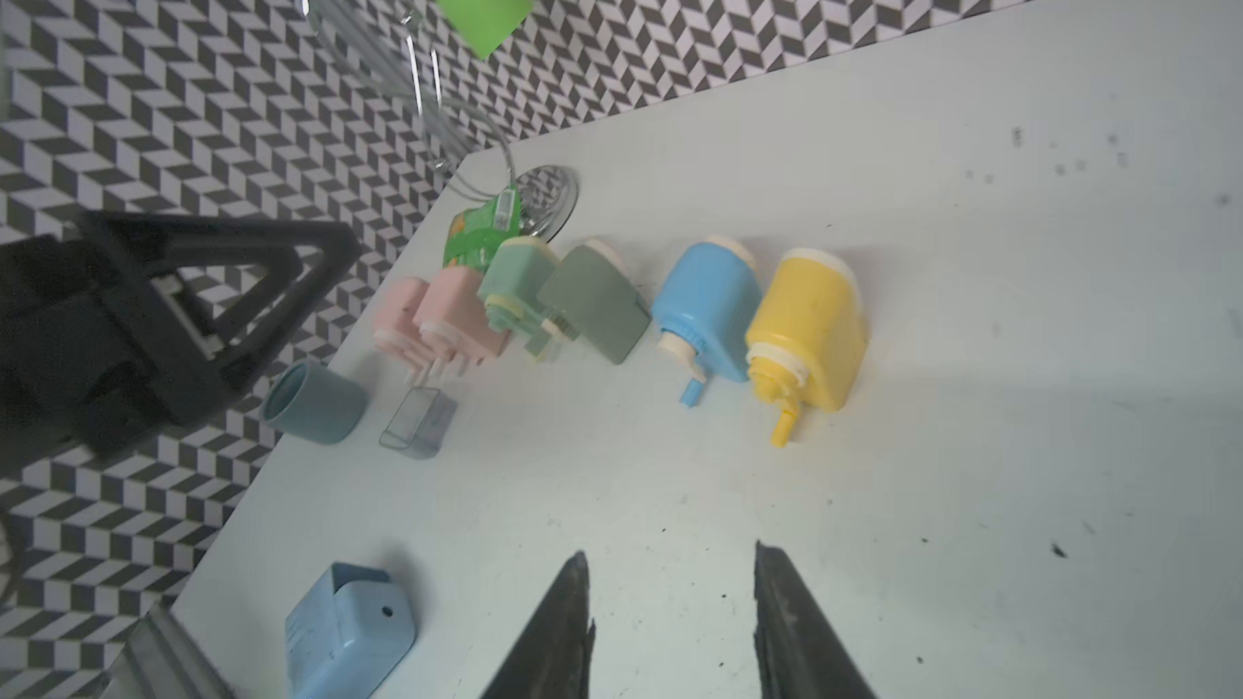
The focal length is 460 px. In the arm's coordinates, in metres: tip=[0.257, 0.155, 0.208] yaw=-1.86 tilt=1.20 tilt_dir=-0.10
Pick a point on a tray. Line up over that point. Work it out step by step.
Tray: pixel (419, 421)
Spot straight below the gripper: (811, 650)
Offset right in the picture ≈ -0.325 m
Offset up in the picture ≈ 0.176 m
Picture right, in the arm's axes = (cos(yaw), sin(yaw)) = (cos(-1.86), sin(-1.86)) = (-0.285, -0.958)
Picture up, in the arm's axes = (-sin(yaw), cos(yaw)) = (0.958, -0.285)
Move = offset right × picture right + offset up × picture up = -0.325 × (-0.285, -0.958) + 0.176 × (0.958, -0.285) = (0.261, 0.261) m
Goal = tip + move = (0.257, 0.155) + (0.261, 0.261) = (0.518, 0.416) m
Length of the move = √(0.261² + 0.261²) = 0.369 m
Lined up before the move (within 0.02 m)? 0.369 ≥ 0.02, so no
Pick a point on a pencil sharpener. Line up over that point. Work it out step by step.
Pencil sharpener: pixel (350, 631)
Spot straight below the gripper: (811, 650)
Offset right in the picture ≈ -0.284 m
Offset up in the picture ≈ 0.012 m
Picture right, in the arm's axes = (cos(yaw), sin(yaw)) = (cos(-1.86), sin(-1.86)) = (-0.285, -0.958)
Picture up, in the arm's axes = (-sin(yaw), cos(yaw)) = (0.958, -0.285)
Move = offset right × picture right + offset up × picture up = -0.284 × (-0.285, -0.958) + 0.012 × (0.958, -0.285) = (0.092, 0.269) m
Goal = tip + move = (0.257, 0.155) + (0.092, 0.269) = (0.349, 0.424) m
Length of the move = √(0.092² + 0.269²) = 0.284 m
Lined up before the move (within 0.02 m)? 0.284 ≥ 0.02, so no
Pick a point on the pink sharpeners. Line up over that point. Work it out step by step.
Pink sharpeners: pixel (451, 312)
Spot straight below the gripper: (811, 650)
Offset right in the picture ≈ -0.278 m
Offset up in the picture ≈ 0.260 m
Picture right, in the arm's axes = (cos(yaw), sin(yaw)) = (cos(-1.86), sin(-1.86)) = (-0.285, -0.958)
Picture up, in the arm's axes = (-sin(yaw), cos(yaw)) = (0.958, -0.285)
Move = offset right × picture right + offset up × picture up = -0.278 × (-0.285, -0.958) + 0.260 × (0.958, -0.285) = (0.328, 0.192) m
Goal = tip + move = (0.257, 0.155) + (0.328, 0.192) = (0.585, 0.347) m
Length of the move = √(0.328² + 0.192²) = 0.380 m
Lined up before the move (within 0.02 m)? 0.380 ≥ 0.02, so no
